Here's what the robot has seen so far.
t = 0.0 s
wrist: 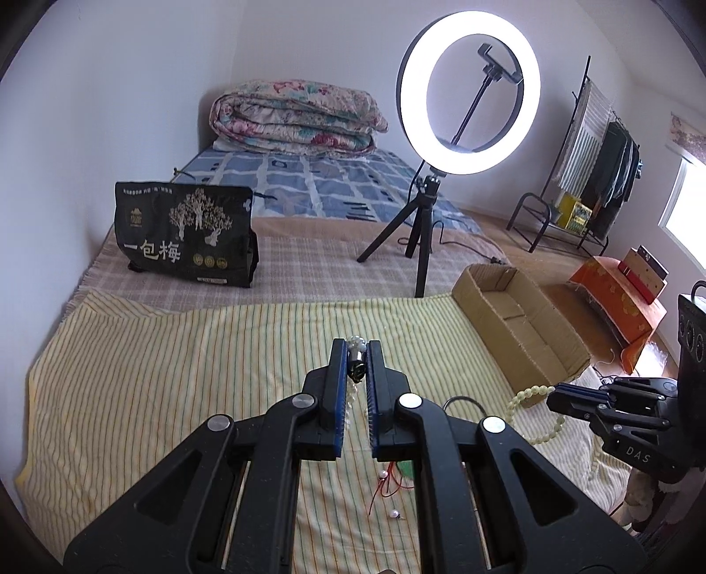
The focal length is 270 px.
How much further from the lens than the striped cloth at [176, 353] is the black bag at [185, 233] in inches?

2.2 inches.

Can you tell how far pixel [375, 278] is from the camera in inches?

18.5 inches.

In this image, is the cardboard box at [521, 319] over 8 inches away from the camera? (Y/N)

Y.

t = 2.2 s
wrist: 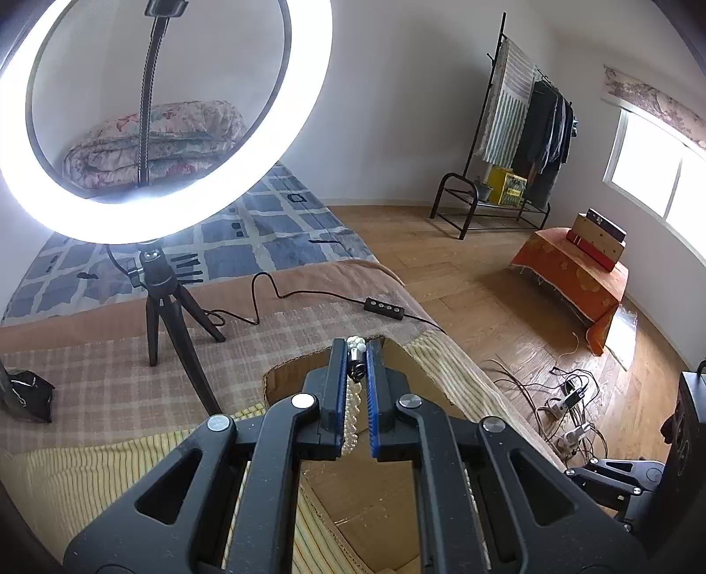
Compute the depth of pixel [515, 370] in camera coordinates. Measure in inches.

32.6 inches.

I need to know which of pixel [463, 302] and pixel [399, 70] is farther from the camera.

Pixel [399, 70].

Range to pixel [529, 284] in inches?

55.1 inches.

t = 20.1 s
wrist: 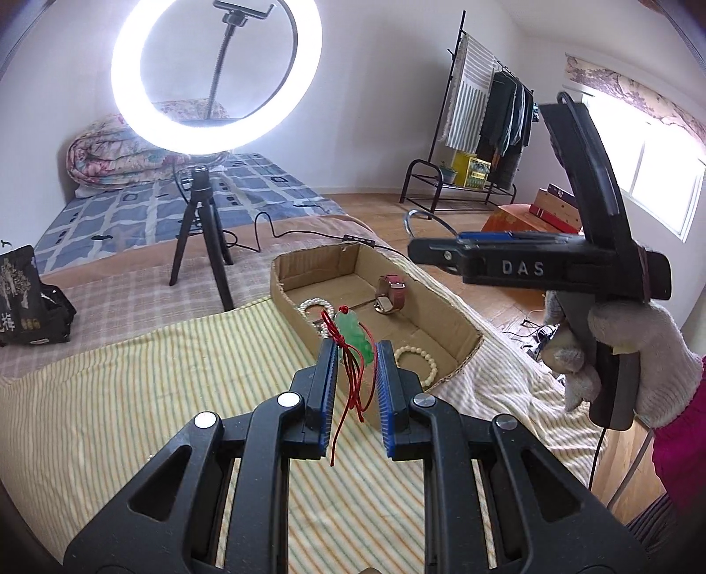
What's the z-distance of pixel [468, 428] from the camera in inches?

2.5 inches.

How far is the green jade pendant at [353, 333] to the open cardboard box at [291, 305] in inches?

7.2 inches.

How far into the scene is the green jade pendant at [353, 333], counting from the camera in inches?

5.0 inches.

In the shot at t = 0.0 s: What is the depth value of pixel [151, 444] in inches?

6.7 inches.

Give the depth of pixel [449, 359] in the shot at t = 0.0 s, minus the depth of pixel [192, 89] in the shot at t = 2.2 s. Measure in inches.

-21.9 inches.

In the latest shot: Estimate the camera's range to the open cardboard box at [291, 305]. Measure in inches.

11.7 inches.

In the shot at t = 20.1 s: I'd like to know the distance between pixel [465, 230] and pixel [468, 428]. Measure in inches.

78.4 inches.

